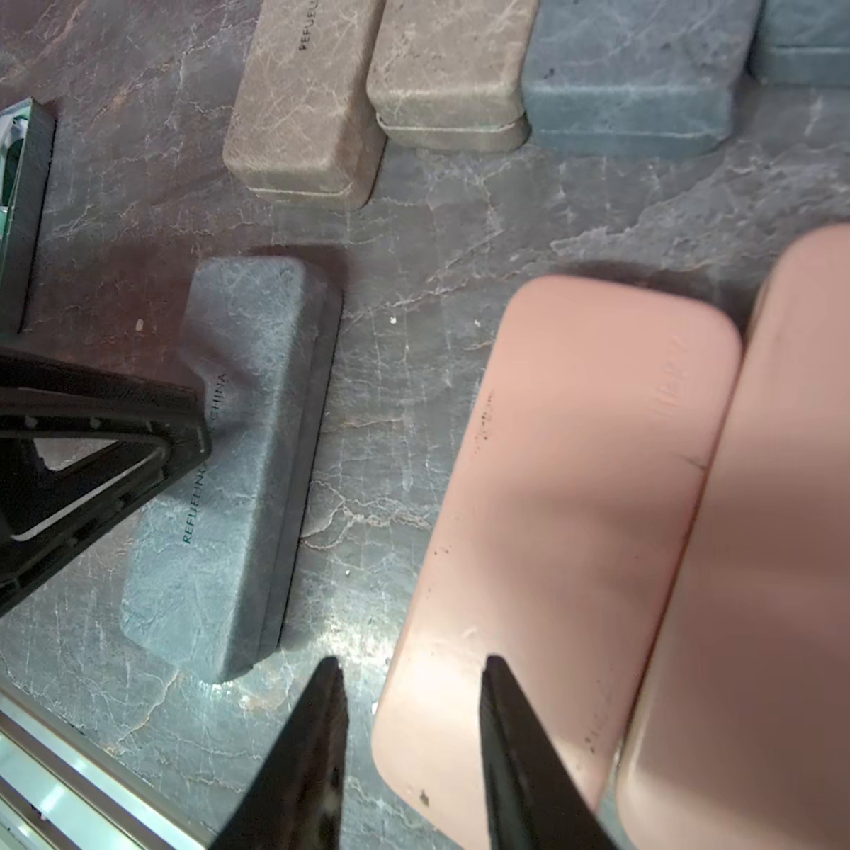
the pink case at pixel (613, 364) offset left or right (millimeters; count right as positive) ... 59
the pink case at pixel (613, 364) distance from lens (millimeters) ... 140
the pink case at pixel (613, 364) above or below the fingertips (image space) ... above
